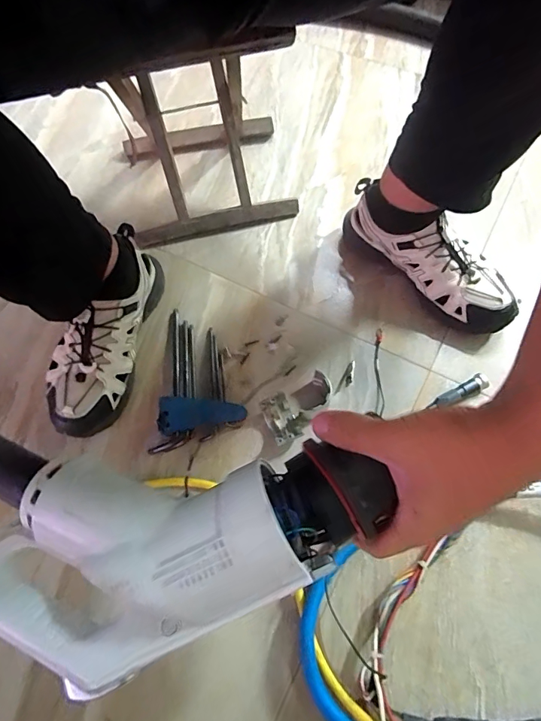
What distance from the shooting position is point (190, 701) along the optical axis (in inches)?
17.28

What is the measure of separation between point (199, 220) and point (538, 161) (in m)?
0.532

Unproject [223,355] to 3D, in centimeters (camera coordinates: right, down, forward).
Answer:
(-6.6, -0.8, 60.2)

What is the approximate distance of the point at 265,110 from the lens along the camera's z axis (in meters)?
0.838

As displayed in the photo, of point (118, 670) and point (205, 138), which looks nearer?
point (118, 670)

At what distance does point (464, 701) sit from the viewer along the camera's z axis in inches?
16.86

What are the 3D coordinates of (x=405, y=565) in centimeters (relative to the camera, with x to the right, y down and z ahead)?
(14.9, 22.7, 47.5)

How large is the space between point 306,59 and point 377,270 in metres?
0.561

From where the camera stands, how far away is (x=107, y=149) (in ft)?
2.687

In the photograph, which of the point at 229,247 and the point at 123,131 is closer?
the point at 229,247

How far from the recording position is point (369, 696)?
1.331 feet

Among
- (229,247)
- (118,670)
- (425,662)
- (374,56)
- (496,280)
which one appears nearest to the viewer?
(118,670)

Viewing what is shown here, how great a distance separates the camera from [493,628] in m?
0.454

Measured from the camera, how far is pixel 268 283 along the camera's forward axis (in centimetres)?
65.5

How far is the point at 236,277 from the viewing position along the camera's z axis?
663mm

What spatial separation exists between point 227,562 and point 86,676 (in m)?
0.121

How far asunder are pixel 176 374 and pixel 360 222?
335 mm

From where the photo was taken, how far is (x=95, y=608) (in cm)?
29.2

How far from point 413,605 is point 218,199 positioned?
65.3 centimetres

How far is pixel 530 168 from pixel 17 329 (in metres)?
0.832

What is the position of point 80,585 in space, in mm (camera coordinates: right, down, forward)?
(-131, 154, 296)

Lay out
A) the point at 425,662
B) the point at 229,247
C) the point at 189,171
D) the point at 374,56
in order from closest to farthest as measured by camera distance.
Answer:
the point at 425,662, the point at 229,247, the point at 189,171, the point at 374,56

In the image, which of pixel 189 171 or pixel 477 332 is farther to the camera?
pixel 189 171
